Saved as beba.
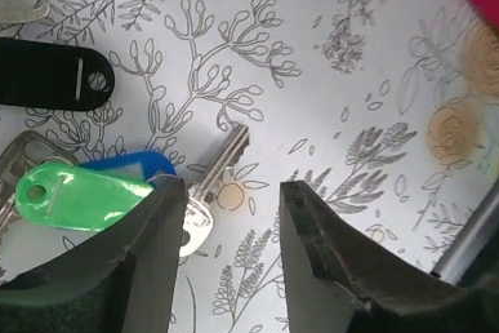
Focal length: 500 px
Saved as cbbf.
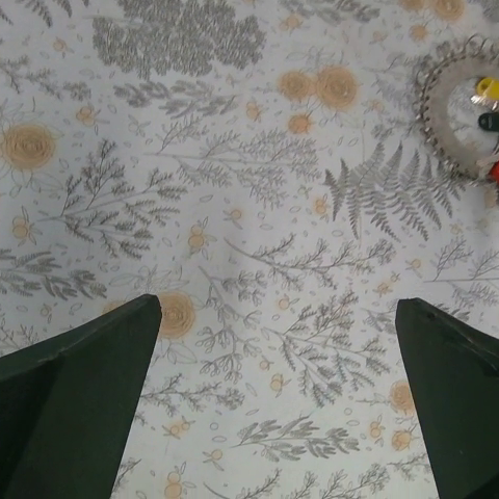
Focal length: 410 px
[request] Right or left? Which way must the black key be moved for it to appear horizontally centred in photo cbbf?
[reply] Left
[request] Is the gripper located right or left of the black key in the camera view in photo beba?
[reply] Right
